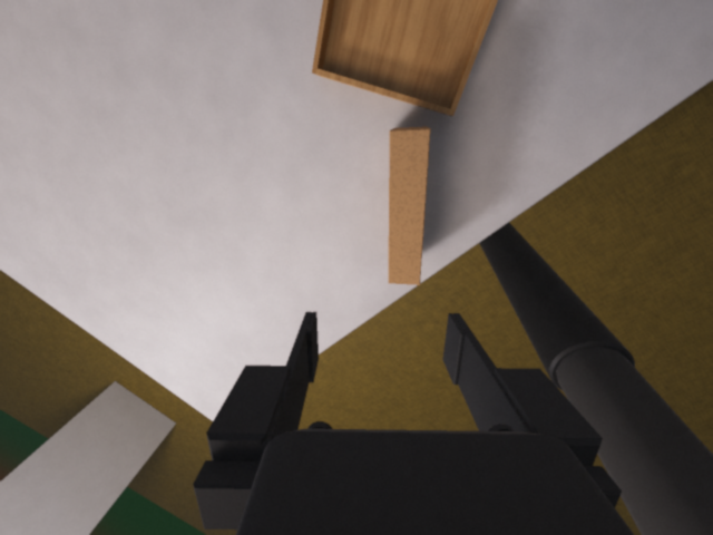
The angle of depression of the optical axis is 61°.
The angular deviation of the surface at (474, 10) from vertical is 90°.
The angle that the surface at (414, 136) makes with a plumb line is 89°.
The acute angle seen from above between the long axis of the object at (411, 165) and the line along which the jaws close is 87°.
